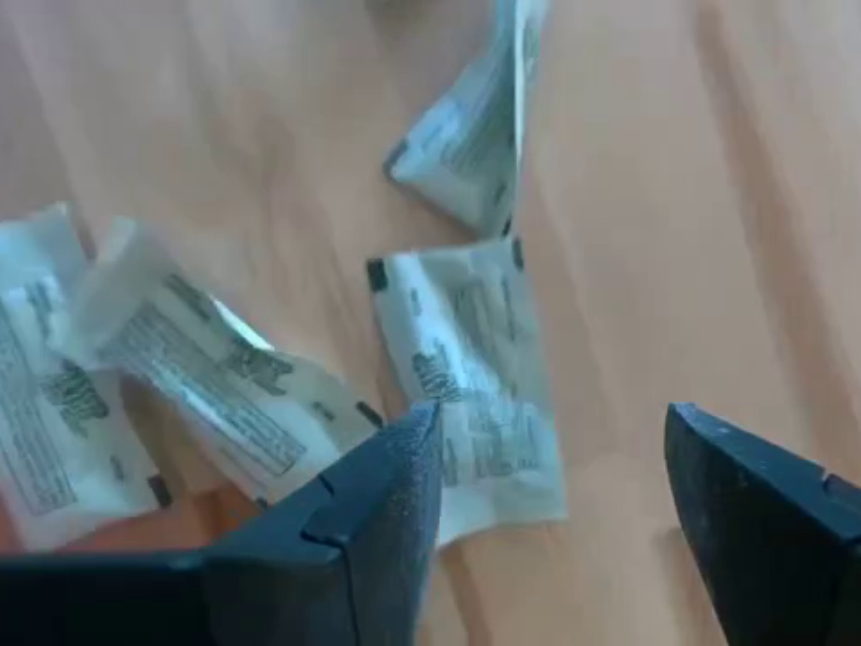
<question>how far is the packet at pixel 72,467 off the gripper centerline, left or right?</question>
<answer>left: 0.095 m</answer>
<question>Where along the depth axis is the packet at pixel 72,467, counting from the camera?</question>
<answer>approx. 0.112 m</answer>
